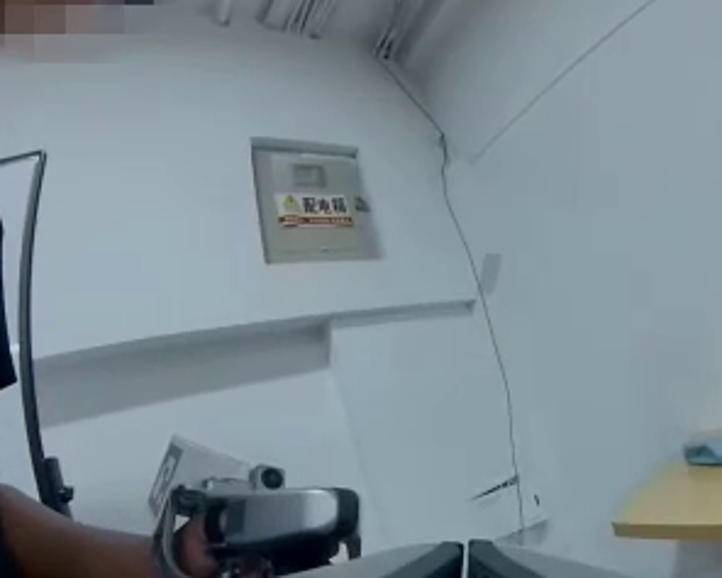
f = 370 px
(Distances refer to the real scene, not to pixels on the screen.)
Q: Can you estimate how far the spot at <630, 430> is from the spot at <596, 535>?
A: around 1.7 ft
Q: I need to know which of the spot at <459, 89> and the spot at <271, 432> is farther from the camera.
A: the spot at <459, 89>
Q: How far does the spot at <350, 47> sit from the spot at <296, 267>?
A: around 4.6 ft
